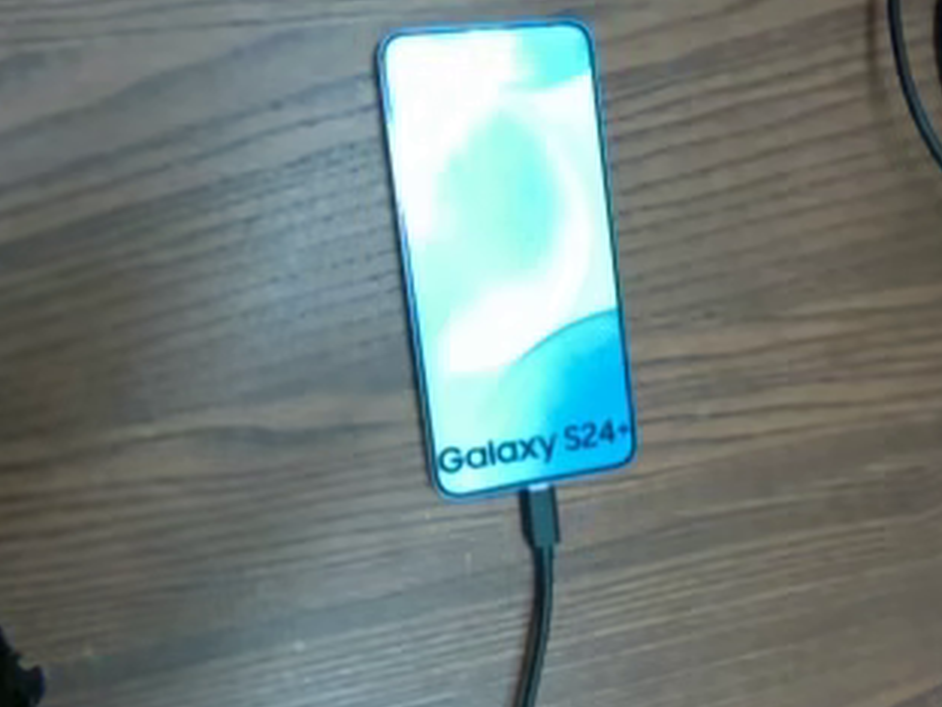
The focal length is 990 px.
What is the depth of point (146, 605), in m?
0.318
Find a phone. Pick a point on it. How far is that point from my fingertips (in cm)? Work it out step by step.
Where the fingertips would meet: at (490, 679), depth ≈ 9.5 cm
Phone: at (493, 116), depth ≈ 33.2 cm
Ahead = object depth - fingertip depth = 33.2 - 9.5 = 23.7 cm
Right of the fingertips ≈ -0.1 cm
Down from the fingertips ≈ -10.6 cm
Distance = √(ahead² + right² + down²) = √(23.7² + (-0.1)² + (-10.6)²) = 26.0 cm
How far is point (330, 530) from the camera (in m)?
0.333
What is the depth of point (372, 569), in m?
0.338
